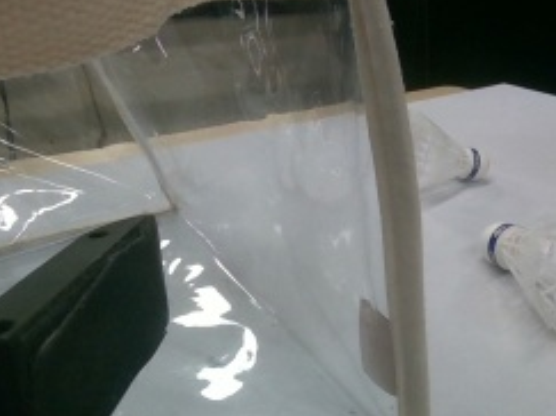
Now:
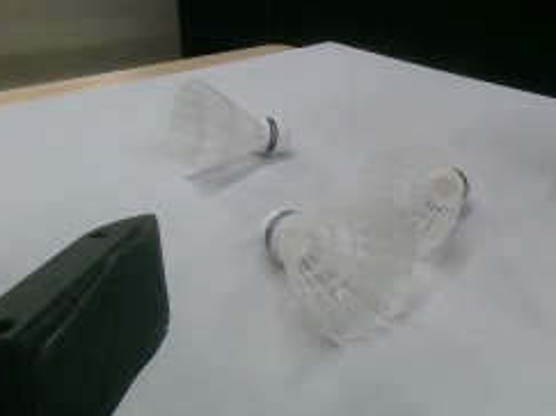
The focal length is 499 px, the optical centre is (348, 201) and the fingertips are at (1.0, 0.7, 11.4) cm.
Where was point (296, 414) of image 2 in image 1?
[535, 384]
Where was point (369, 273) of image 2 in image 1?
out of view
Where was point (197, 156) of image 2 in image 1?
[420, 177]
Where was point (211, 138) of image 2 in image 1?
[431, 162]
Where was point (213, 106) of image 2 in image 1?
[434, 136]
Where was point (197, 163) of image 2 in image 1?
[420, 182]
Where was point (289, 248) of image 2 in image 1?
[516, 254]
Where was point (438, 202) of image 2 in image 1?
out of view
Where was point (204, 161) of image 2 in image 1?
[424, 181]
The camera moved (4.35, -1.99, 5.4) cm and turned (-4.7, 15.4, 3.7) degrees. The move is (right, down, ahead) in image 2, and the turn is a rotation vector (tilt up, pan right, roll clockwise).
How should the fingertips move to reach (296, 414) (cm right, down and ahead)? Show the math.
In image 1: (535, 384)
Lens distortion: small
Corrected for the turn = (535, 384) rotated by (4.7, -15.4, -3.7) degrees = (399, 322)
Shift in x = 399 - 296 = 103 px
Pixels from centre = 399 - 348 = 51 px
Depth = (focal length * move right - pixels from centre * move ahead) / shift = (499 * 4.35 - 51 * 5.4) / 103 = (2170.65 - 275.4) / 103 = 1895.25 / 103 = 18.4 cm
Right of the camera = (x - centre x) * depth / focal length = (296 - 348) * 18.4 / 499 = -1.9 cm
Down from the camera = (y - centre y) * depth / focal length = (414 - 201) * 18.4 / 499 = 7.9 cm
Offset = (right, down, depth) - fingertips = (-1.9, 7.9, 18.4) - (1.0, 0.7, 11.4) = (-2.9, 7.2, 7.0) cm
Is that point where the fingertips would close? no
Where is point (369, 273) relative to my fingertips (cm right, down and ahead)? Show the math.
In image 1: out of view, so can't triangulate
Estimated depth ≈ 24.0 cm
Right of the camera = (x - centre x) * depth / focal length = (369 - 348) * 24.0 / 499 = 1.0 cm
Down from the camera = (y - centre y) * depth / focal length = (273 - 201) * 24.0 / 499 = 3.5 cm
Offset = (right, down, depth) - fingertips = (1.0, 3.5, 24.0) - (1.0, 0.7, 11.4) = (0.0, 2.8, 12.6) cm
Is that point where the fingertips would close? no
